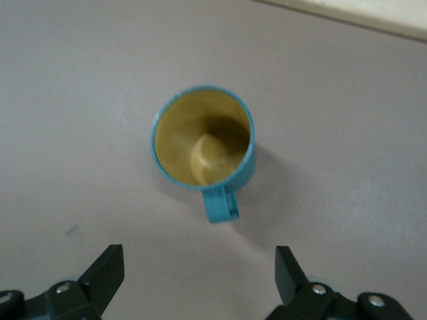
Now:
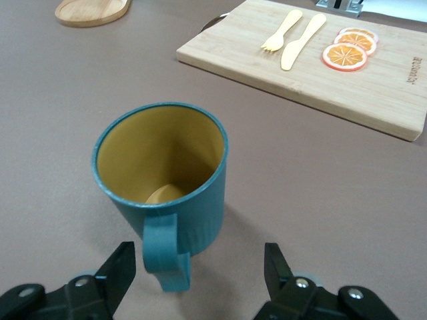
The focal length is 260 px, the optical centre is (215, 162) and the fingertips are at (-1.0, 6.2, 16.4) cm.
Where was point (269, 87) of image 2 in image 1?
[287, 1]
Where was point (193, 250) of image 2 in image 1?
[236, 188]
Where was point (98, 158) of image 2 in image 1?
[155, 149]
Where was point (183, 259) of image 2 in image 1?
[230, 198]
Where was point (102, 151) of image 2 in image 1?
[156, 144]
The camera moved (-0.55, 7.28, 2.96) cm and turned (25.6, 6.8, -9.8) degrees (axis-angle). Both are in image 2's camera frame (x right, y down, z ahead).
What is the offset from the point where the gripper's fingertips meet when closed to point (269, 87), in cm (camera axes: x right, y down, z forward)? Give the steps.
Match in image 1: (287, 1)
Lens distortion: small
Corrected for the turn = (287, 1) rotated by (-25.6, -6.8, 9.8) degrees = (260, 145)
Parallax in y = 145 − 87 = 58 px
Pixels from centre = 145 − 162 = -17 px
Depth = (focal length × move down − pixels from centre × move ahead) ÷ parallax = (260 × 7.28 − (-17) × 2.96) ÷ 58 = (1892.8 − (-50.32)) ÷ 58 = 1943.12 ÷ 58 = 33.5 cm
Right of the camera ≈ 6.9 cm
Down from the camera ≈ -9.8 cm
Offset = (right, down, depth) − fingertips = (6.9, -9.8, 33.5) − (-1.0, 6.2, 16.4) = (7.9, -16.0, 17.1) cm
Between the fingers? no
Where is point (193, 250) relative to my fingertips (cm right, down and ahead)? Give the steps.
Match in image 1: (236, 188)
Lens distortion: small
Corrected for the turn = (236, 188) rotated by (-25.6, -6.8, 9.8) degrees = (189, 321)
Parallax in y = 321 − 250 = 71 px
Pixels from centre = 321 − 162 = 159 px
Depth = (focal length × move down − pixels from centre × move ahead) ÷ parallax = (260 × 7.28 − 159 × 2.96) ÷ 71 = (1892.8 − 470.64) ÷ 71 = 1422.16 ÷ 71 = 20.0 cm
Right of the camera = (x − centre x) × depth ÷ focal length = (193 − 215) × 20.0 ÷ 260 = -1.7 cm
Down from the camera = (y − centre y) × depth ÷ focal length = (250 − 162) × 20.0 ÷ 260 = 6.8 cm
Offset = (right, down, depth) − fingertips = (-1.7, 6.8, 20.0) − (-1.0, 6.2, 16.4) = (-0.7, 0.6, 3.6) cm
Between the fingers? no
